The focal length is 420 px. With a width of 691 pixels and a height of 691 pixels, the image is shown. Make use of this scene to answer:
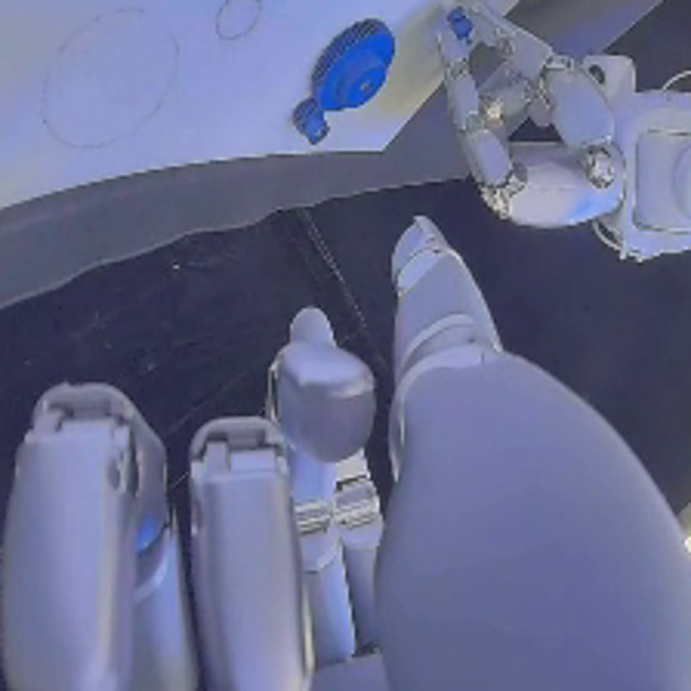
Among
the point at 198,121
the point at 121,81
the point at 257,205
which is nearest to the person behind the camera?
the point at 121,81

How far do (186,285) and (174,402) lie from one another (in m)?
0.195

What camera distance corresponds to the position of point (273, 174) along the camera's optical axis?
1.113 ft

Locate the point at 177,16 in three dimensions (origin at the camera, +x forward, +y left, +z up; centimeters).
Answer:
(16.3, 7.9, 11.7)

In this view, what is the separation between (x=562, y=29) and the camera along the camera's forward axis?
1.352ft

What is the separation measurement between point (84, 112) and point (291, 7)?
0.110 meters

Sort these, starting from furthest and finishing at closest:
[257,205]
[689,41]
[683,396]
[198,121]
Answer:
[683,396], [689,41], [257,205], [198,121]

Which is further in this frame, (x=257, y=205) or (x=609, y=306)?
(x=609, y=306)

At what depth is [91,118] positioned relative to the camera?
174mm

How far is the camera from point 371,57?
25.2 cm

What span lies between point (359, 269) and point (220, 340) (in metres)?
0.351

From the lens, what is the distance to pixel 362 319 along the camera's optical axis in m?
1.028

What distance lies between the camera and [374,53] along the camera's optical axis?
252 mm

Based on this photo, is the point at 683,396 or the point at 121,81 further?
the point at 683,396

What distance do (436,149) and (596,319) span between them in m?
0.544

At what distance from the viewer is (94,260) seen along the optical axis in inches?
10.24

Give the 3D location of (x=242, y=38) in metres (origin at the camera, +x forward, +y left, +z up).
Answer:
(0.199, 0.058, 0.128)

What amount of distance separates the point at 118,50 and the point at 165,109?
0.156 ft

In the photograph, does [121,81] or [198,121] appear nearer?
[121,81]

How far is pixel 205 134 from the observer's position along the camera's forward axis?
24.2cm

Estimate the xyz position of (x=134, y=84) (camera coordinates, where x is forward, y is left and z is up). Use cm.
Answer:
(17.7, 10.3, 9.9)

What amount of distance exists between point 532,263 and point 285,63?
0.768m

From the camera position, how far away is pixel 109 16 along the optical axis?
14.0 cm
